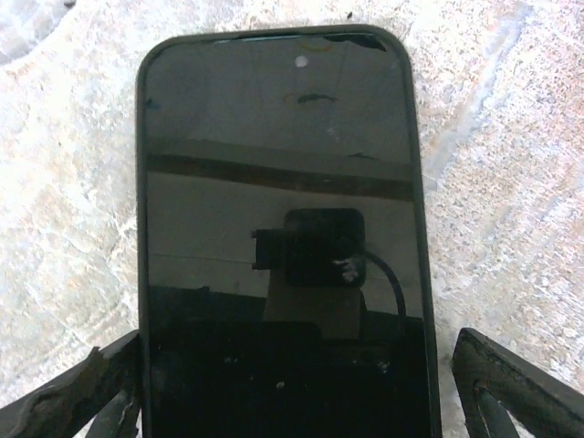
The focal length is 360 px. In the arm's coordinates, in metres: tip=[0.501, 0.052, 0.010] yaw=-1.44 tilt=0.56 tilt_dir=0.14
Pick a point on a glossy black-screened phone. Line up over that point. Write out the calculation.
Glossy black-screened phone: at (278, 228)
Where the gripper would land: (303, 349)
Error right in the picture ≈ -0.006 m
Error up in the picture ≈ 0.032 m
Picture right, in the arm's axes = (cos(yaw), sin(yaw)) = (cos(-1.44), sin(-1.44)) = (0.130, -0.991)
Picture up, in the arm's axes = (-sin(yaw), cos(yaw)) = (0.991, 0.130)
Move = error right × picture right + error up × picture up = -0.006 × (0.130, -0.991) + 0.032 × (0.991, 0.130) = (0.031, 0.010) m
Goal = tip + move = (0.501, 0.052) + (0.031, 0.010) = (0.532, 0.062) m
Length of the move = √(0.031² + 0.010²) = 0.033 m
Lined up to begin with (within 0.02 m)? 0.033 ≥ 0.02, so no
